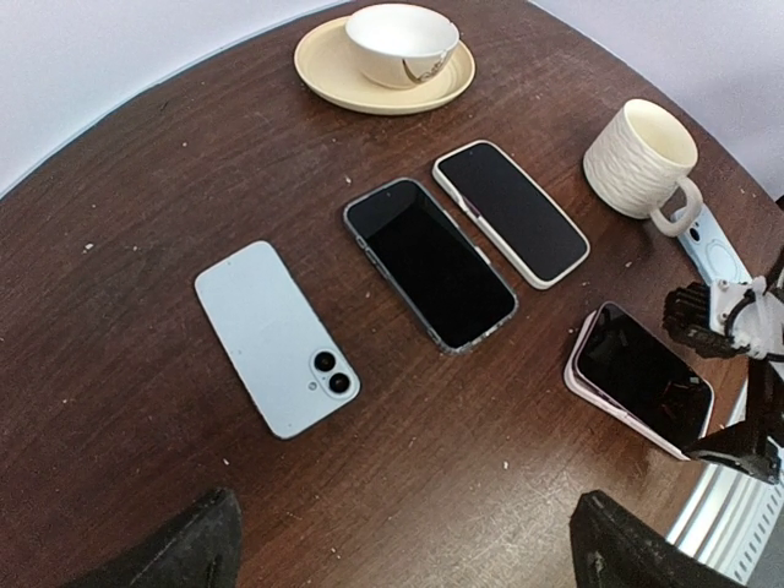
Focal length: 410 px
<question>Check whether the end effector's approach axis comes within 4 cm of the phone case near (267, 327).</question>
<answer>No.</answer>
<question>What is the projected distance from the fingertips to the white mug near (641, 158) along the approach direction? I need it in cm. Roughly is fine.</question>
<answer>28 cm.</answer>
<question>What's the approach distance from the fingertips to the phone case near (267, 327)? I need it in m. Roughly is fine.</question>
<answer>0.19 m.</answer>
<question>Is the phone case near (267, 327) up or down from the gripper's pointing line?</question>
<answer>Down.</answer>
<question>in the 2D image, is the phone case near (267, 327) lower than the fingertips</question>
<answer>No.</answer>
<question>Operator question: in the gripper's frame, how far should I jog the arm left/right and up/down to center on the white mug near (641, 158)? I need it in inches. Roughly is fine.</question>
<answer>Right: 8 in, then up: 3 in.</answer>
